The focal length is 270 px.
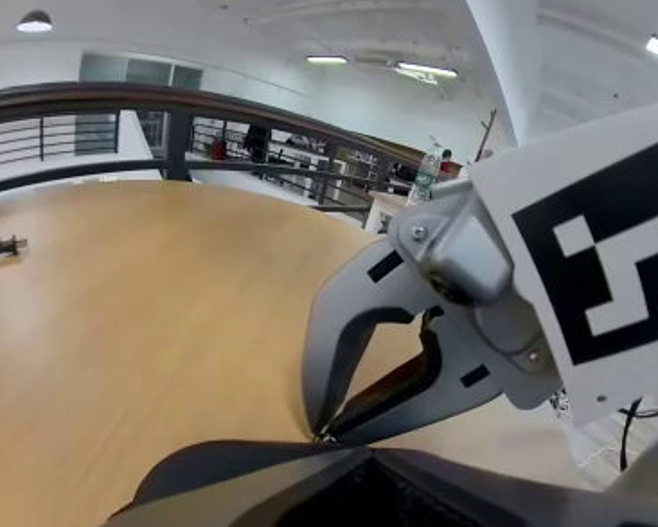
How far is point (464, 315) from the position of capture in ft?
0.33

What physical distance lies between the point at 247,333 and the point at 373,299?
15.5cm

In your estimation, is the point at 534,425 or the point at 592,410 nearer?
the point at 592,410

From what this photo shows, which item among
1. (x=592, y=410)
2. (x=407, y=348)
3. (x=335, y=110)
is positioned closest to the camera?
(x=592, y=410)

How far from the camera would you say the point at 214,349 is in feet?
0.67

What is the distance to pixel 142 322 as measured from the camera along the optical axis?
21.1 cm

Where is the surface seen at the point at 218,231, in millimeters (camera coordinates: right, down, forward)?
(-176, -55, 429)

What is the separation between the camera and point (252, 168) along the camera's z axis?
1.09m

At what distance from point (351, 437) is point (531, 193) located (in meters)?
0.14

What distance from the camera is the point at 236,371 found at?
0.19m

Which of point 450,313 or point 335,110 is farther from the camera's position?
point 335,110

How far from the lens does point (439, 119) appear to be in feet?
15.96

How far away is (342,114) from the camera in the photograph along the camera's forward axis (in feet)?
18.67

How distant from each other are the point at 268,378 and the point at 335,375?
0.09 metres

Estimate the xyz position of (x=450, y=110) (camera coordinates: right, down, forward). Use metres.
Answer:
(2.215, -3.033, 4.716)

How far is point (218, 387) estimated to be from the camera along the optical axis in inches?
6.81

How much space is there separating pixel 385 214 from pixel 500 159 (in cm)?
127.0

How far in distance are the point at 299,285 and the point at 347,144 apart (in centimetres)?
125.0

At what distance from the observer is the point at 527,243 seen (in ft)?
0.21

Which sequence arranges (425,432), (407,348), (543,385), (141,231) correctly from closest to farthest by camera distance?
(543,385) < (425,432) < (407,348) < (141,231)

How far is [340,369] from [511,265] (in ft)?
0.30

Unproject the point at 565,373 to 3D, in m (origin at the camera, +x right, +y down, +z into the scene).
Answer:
(0.073, 0.031, 0.060)
